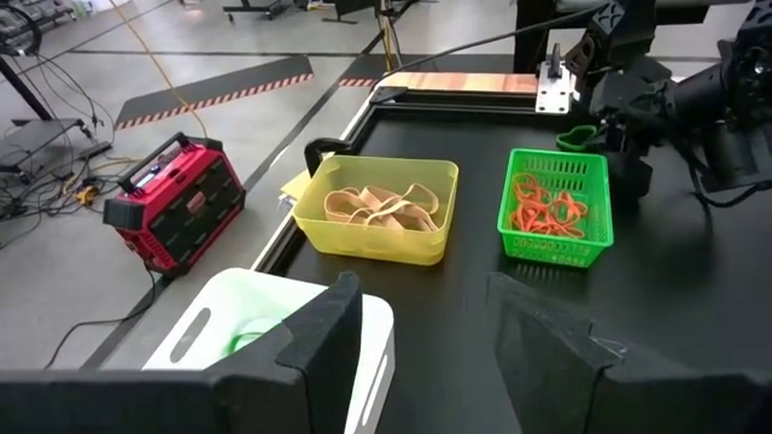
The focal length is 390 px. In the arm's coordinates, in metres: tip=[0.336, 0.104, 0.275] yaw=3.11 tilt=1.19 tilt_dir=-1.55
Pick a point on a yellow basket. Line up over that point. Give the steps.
Yellow basket: at (381, 242)
Spot straight below the gripper: below the picture
Gap right in the picture ≈ -0.051 m
Gap up in the picture ≈ 0.253 m
Picture right, in the arm's axes = (cos(yaw), sin(yaw)) = (cos(3.11), sin(3.11)) = (-1.000, 0.032)
Picture up, in the arm's axes = (-sin(yaw), cos(yaw)) = (-0.032, -1.000)
Move = gap right · picture right + gap up · picture up = -0.051 · (-1.000, 0.032) + 0.253 · (-0.032, -1.000) = (0.043, -0.255) m
Goal = tip + move = (0.336, 0.104) + (0.043, -0.255) = (0.379, -0.151) m
Distance to move = √(0.043² + (-0.255)²) = 0.259 m
Lined up before moving (within 0.02 m)? 0.259 ≥ 0.02, so no
